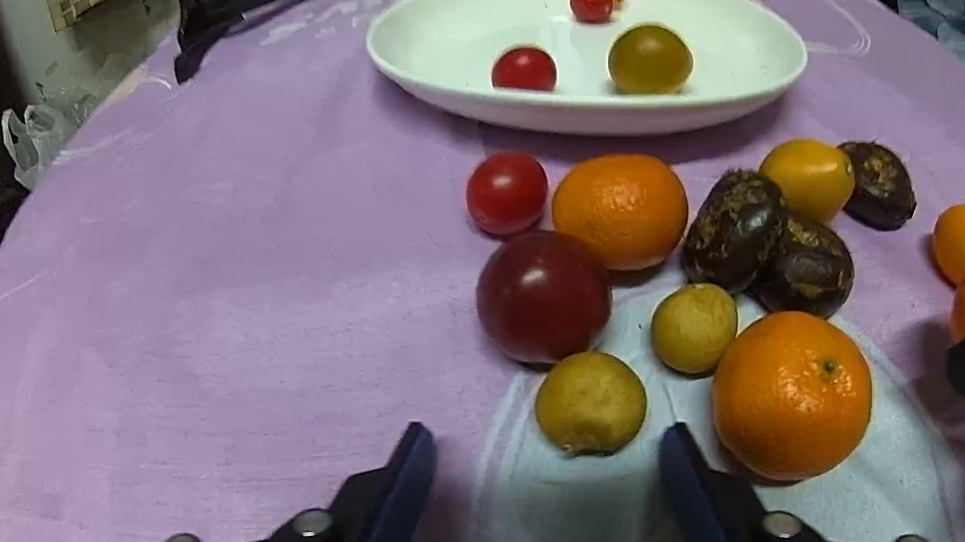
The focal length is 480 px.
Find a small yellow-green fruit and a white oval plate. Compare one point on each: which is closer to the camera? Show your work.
Small yellow-green fruit: pixel (591, 404), depth: about 11.5 cm
White oval plate: pixel (702, 113), depth: about 17.7 cm
Comparison: 11.5 < 17.7
Answer: small yellow-green fruit
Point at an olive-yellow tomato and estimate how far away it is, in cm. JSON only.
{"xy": [649, 58], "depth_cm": 19.8}
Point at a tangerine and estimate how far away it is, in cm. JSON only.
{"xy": [792, 394], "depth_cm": 10.1}
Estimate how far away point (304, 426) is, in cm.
13.1
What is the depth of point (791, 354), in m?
0.105
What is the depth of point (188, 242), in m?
0.178
